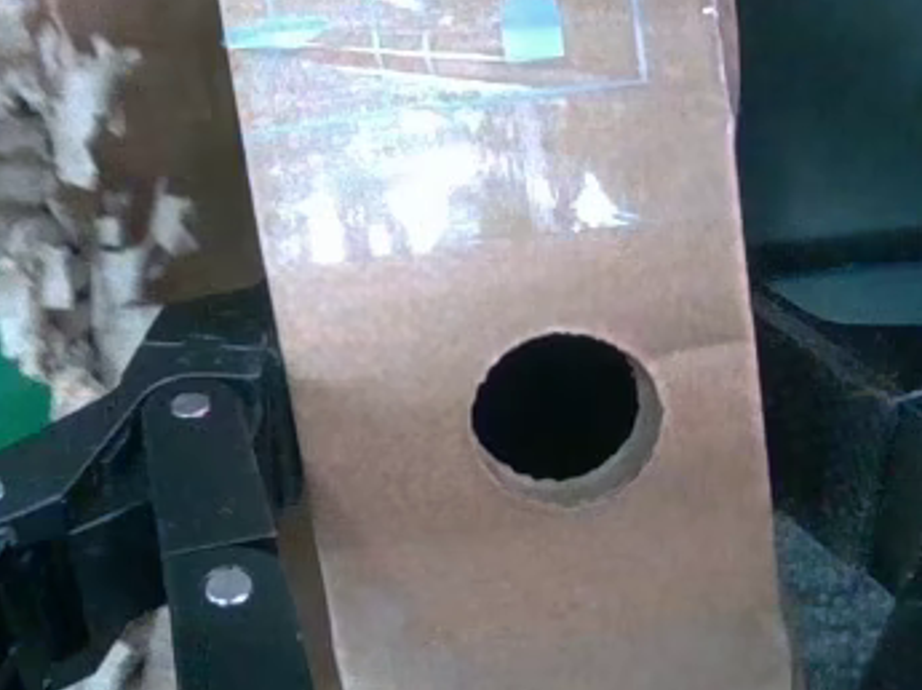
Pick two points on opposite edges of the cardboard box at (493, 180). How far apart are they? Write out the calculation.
True size ≈ 5.3 cm
Endpoints: (258, 214), (729, 147)
Apparent size = √((729 − 258)² + (214 − 147)²) = 476 px
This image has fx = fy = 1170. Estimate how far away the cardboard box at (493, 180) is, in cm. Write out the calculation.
Distance from the camera = focal length × true size ÷ apparent size = 1170 × 5.3 ÷ 476 = 13.0 cm
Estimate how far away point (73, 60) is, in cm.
15.1
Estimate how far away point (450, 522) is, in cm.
13.7
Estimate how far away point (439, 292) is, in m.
0.132
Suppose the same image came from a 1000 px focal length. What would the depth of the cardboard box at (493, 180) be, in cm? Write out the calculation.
Distance from the camera = focal length × true size ÷ apparent size = 1000 × 5.3 ÷ 476 = 11.1 cm
